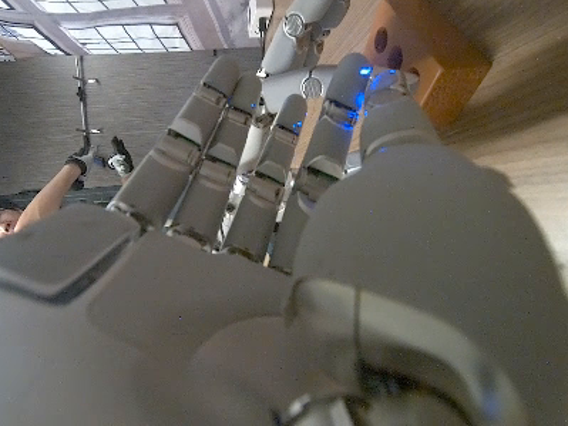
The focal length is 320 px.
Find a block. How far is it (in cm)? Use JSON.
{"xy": [432, 47], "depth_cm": 23.0}
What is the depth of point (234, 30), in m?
1.01
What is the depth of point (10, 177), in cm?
203.8
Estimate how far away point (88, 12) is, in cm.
83.4
